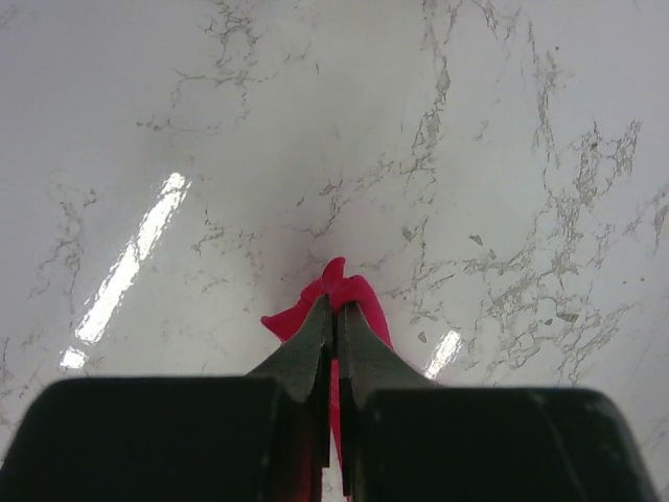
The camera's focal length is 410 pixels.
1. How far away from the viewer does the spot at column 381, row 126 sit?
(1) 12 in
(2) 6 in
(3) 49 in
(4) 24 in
1
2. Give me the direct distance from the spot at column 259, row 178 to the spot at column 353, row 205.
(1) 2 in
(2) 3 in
2
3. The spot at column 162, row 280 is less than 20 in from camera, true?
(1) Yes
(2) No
1
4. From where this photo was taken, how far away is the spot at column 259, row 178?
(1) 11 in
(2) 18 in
1
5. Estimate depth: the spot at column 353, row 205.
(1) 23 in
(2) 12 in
2
